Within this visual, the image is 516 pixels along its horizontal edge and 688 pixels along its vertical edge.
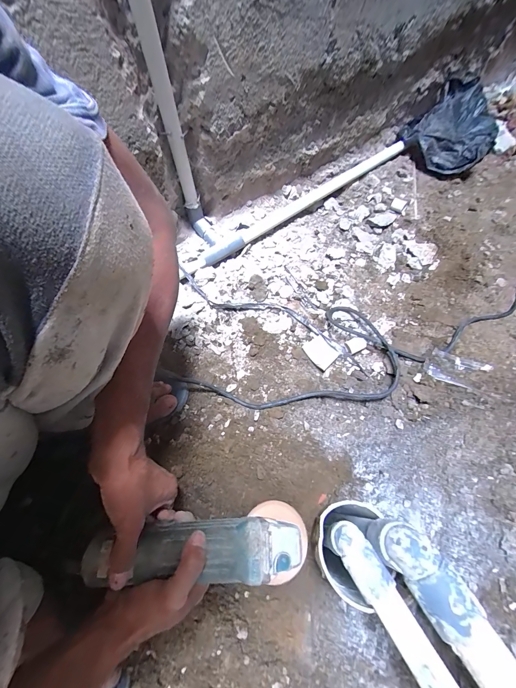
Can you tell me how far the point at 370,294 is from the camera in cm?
62.2

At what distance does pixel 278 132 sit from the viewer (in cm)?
59.5

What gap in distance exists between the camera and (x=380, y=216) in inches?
28.28

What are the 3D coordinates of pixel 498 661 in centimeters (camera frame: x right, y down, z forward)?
(22.1, 29.2, 26.5)

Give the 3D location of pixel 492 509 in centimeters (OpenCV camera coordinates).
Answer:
(35.1, 24.7, 43.0)

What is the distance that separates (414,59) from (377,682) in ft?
4.006

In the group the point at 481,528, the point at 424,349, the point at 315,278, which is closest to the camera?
the point at 481,528

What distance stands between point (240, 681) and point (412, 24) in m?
1.157

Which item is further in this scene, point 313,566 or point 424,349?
point 424,349

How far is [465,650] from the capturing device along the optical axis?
10.69 inches

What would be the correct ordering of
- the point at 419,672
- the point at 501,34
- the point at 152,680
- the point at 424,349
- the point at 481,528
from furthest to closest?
the point at 501,34 > the point at 424,349 > the point at 481,528 > the point at 152,680 > the point at 419,672

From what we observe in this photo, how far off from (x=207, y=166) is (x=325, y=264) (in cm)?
31.1

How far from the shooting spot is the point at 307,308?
1.937 feet

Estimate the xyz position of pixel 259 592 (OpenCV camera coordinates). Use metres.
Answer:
(0.002, 0.357, 0.414)

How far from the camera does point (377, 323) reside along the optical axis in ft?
1.927

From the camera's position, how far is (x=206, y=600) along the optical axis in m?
0.384

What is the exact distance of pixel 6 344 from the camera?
0.454 ft

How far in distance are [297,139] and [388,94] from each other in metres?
0.325

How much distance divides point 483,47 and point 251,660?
4.901ft

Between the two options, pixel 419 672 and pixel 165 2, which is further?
pixel 165 2

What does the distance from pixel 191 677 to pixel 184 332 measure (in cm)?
47.4

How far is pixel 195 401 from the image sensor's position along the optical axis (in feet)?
1.668
